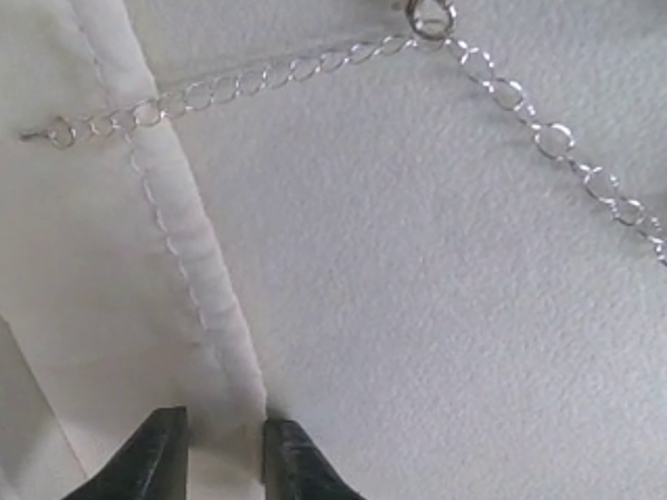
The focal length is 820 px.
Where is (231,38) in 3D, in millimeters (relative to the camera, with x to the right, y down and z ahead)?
(-14, -28, 110)

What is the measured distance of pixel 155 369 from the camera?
143 millimetres

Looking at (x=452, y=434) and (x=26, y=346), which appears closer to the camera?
(x=452, y=434)

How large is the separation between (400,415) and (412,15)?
6.2 centimetres

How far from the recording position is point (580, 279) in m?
0.110

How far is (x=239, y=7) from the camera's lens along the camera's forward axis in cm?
10.8

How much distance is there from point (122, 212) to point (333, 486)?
0.054m

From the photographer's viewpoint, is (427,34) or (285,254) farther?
(285,254)

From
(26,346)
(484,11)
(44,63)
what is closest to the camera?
(484,11)

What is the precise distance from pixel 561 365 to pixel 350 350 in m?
0.031

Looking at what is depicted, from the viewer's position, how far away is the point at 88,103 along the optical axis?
121mm

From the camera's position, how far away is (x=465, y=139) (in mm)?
106

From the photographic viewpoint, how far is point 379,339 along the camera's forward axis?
12.5cm

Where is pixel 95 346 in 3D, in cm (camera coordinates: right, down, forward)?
(-4.4, 1.7, 14.5)

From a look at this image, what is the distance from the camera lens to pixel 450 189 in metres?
0.109

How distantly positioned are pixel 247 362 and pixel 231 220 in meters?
0.026

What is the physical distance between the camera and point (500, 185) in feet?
0.351

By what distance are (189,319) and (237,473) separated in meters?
0.035

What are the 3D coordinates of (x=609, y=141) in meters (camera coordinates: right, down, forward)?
(0.031, -0.012, 0.100)

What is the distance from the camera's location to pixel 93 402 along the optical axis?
0.503 ft

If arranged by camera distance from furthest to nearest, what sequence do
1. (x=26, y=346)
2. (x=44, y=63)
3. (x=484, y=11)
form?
(x=26, y=346) > (x=44, y=63) > (x=484, y=11)

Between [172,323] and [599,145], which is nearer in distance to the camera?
[599,145]
